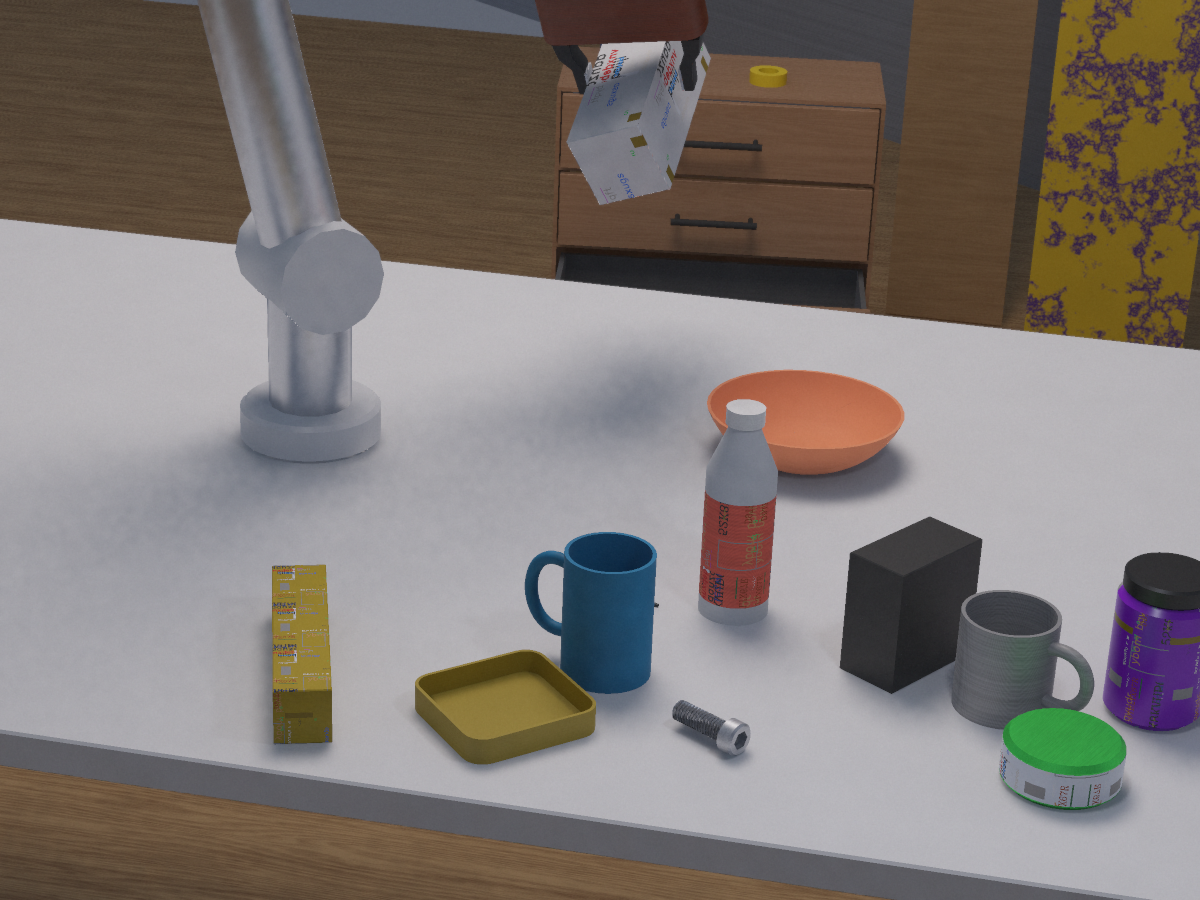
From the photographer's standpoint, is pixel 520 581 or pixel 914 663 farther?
pixel 520 581

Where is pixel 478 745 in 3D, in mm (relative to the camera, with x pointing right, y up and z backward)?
(-84, -204, -1699)

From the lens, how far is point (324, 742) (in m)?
1.723

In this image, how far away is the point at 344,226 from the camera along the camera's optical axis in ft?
6.838

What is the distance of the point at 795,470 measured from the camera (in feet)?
6.993

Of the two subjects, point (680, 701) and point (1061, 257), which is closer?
point (680, 701)

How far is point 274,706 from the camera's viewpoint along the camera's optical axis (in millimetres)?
1706

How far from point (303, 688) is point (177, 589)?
25.5cm

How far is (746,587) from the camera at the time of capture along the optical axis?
188.9 cm

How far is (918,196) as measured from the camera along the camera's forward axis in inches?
183.80

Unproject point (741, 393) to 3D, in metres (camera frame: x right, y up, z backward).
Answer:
(0.128, 0.051, -2.231)

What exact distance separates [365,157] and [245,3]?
360.5 centimetres

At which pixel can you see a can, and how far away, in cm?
(1062, 759), 167.3 cm

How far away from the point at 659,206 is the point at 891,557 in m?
2.139

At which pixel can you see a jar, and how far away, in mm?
[1156,643], 1746 mm

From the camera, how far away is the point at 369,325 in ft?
7.998

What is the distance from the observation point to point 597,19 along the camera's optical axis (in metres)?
2.154

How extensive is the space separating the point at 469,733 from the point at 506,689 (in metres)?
0.067
